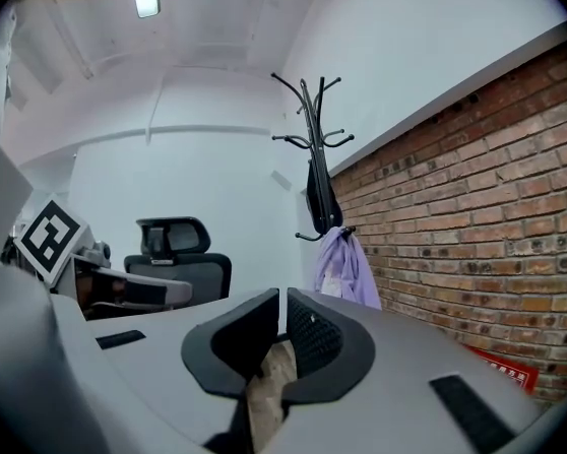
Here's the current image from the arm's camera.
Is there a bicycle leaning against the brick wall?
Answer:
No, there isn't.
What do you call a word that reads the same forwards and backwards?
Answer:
A palindrome
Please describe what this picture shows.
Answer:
A wide-angle view past a dark gripper shows a room with a white wall, a brick wall, a black mesh-backed office chair, and a dark coat stand with a purple garment hanging near it.
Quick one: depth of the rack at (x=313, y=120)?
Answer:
0.50 m.
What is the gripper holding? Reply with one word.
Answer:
Nothing
